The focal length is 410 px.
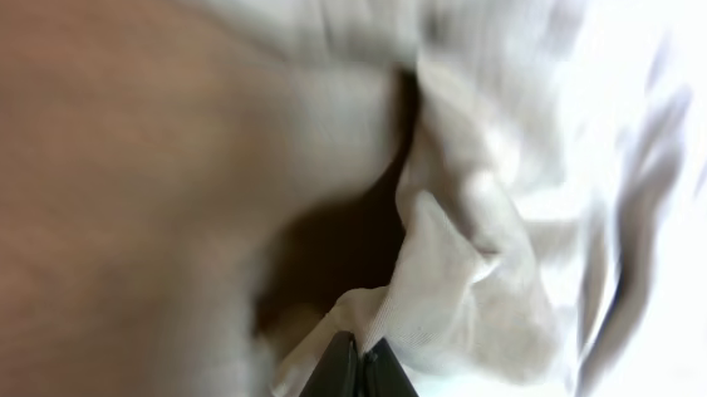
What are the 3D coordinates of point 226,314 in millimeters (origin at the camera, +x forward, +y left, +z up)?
(189, 59, -54)

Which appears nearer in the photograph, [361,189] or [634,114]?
[361,189]

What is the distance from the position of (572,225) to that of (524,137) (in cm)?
6.5

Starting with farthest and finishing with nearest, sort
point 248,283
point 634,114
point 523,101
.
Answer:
point 634,114
point 523,101
point 248,283

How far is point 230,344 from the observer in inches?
7.41

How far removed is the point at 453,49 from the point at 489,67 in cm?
2.2

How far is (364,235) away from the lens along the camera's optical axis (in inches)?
8.09

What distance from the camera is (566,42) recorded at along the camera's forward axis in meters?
0.230

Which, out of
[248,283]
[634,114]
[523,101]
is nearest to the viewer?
[248,283]

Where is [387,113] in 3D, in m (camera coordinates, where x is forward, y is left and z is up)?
(0.209, -0.017, 0.043)

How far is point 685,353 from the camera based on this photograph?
0.274m

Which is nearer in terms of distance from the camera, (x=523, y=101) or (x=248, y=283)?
(x=248, y=283)

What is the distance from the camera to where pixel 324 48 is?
202 millimetres

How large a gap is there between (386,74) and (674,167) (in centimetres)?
20.2

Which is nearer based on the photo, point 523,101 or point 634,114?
point 523,101

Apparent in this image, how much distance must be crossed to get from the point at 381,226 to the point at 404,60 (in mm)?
86

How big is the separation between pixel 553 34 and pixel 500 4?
0.037 meters

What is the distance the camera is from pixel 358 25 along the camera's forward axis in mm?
203

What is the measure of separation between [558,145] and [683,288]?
145 mm

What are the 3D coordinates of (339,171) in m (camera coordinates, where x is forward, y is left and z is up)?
(0.204, 0.007, 0.013)

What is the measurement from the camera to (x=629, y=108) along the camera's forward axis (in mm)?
248

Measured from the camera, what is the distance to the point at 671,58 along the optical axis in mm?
249

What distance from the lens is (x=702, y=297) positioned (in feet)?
0.900
